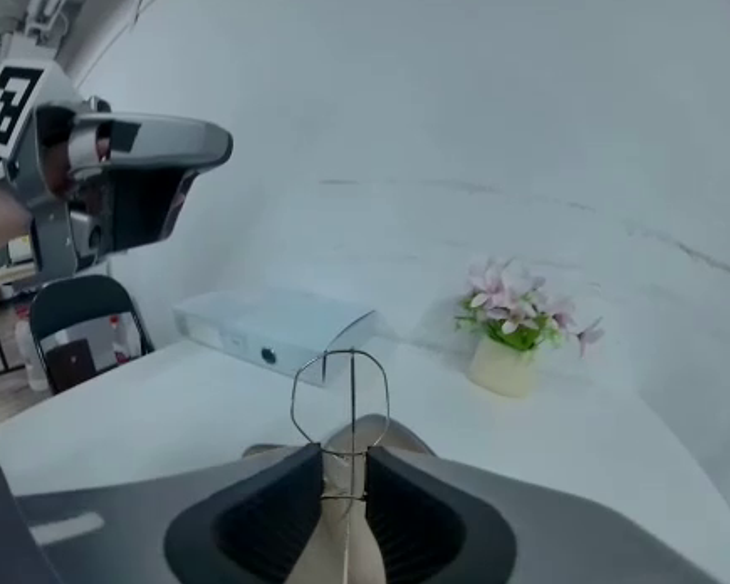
the surface at (158, 415) depth estimate: 205 millimeters
depth to the surface at (527, 296): 317 millimeters
the surface at (158, 289) z-depth: 750 millimeters
foreground pick, the surface at (262, 155) vs the surface at (396, 101): the surface at (396, 101)
depth to the surface at (453, 385): 372 millimeters
distance camera to the surface at (474, 180): 424 millimeters
the surface at (396, 101) distance from the surface at (158, 289): 920 millimeters
